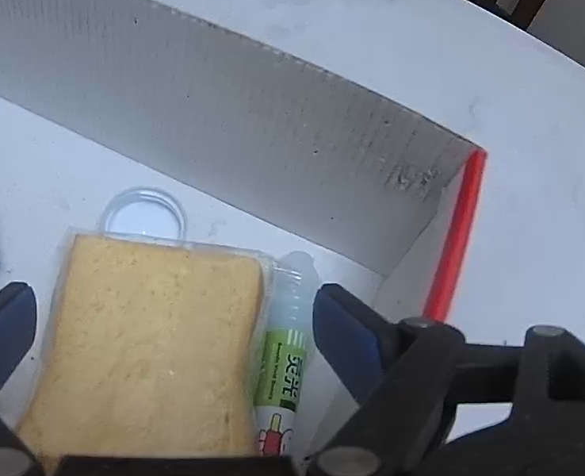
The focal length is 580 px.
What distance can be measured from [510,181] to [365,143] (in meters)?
0.159

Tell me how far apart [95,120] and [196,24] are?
3.88 inches

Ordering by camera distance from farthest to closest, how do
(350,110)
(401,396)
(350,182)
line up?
(350,182) → (350,110) → (401,396)

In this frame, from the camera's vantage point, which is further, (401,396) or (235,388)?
(235,388)

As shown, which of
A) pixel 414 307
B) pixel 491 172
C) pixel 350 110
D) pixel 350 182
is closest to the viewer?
pixel 414 307

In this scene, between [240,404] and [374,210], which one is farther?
[374,210]

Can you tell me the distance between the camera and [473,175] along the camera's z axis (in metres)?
0.200

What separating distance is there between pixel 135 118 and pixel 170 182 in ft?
0.135

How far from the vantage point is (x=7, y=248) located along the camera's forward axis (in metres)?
0.261

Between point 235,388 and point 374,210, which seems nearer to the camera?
point 235,388

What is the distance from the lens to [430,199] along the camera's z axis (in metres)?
0.235

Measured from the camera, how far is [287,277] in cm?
27.4

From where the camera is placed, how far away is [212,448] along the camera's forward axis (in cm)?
18.4

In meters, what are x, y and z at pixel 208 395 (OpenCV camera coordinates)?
(-0.027, 0.055, 0.198)

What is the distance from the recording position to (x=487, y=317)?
0.982 ft

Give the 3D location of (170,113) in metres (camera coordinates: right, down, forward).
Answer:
(-0.054, -0.056, 0.256)

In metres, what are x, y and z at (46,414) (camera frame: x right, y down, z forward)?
(-0.079, 0.061, 0.180)

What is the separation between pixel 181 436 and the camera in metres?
0.185

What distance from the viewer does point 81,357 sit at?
19.8 centimetres

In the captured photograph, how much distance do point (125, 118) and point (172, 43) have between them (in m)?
0.063

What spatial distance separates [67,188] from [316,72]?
0.486 ft

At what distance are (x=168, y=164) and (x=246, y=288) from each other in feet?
0.299

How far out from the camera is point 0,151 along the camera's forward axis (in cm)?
28.4
